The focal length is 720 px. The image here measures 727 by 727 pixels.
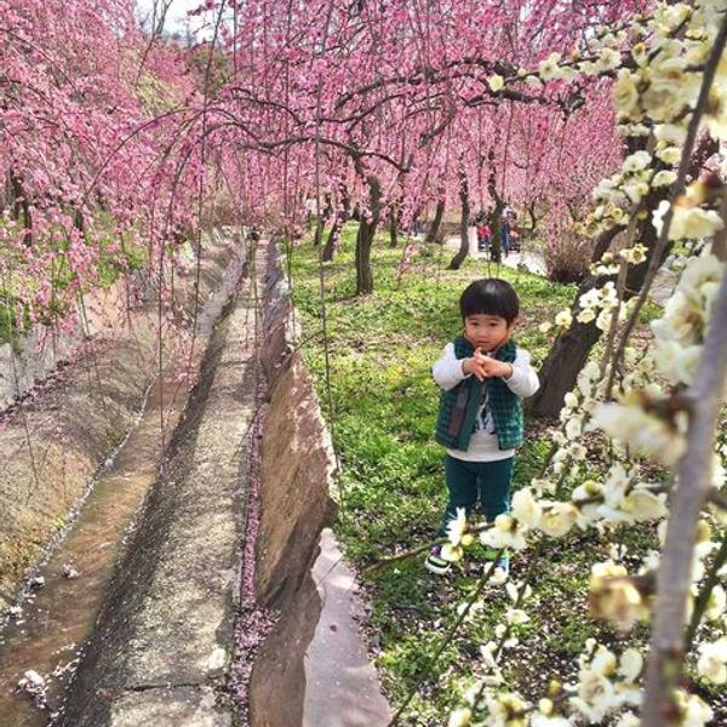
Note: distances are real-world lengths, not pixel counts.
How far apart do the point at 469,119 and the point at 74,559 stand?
536cm

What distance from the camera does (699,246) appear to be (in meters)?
1.50

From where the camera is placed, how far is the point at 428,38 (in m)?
2.06

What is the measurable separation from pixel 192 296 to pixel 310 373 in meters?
8.22

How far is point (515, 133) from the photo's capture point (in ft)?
34.0

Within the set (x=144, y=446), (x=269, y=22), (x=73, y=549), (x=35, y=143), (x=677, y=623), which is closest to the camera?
(x=677, y=623)

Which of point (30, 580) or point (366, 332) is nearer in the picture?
point (30, 580)

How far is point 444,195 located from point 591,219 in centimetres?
1139

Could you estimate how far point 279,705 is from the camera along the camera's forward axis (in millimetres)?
2910

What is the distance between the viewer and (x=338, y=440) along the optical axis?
494cm

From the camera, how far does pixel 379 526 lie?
3.84 m

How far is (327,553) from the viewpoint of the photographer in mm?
3467

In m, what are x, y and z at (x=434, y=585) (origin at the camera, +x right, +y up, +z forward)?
(0.32, -1.01, 3.29)

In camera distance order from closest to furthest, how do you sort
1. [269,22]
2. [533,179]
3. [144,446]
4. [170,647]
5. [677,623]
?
[677,623] → [269,22] → [170,647] → [144,446] → [533,179]

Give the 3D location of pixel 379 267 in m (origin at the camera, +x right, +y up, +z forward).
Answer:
(0.28, 1.65, 12.41)

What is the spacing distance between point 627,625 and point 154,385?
9.18 m

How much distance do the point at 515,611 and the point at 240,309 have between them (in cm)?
1062

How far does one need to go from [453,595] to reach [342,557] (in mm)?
585

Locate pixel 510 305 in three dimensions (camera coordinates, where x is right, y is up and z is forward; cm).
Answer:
(61, 24, 300)

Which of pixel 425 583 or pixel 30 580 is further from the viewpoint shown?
pixel 30 580

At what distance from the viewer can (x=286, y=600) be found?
365 centimetres

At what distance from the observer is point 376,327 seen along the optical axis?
26.6ft
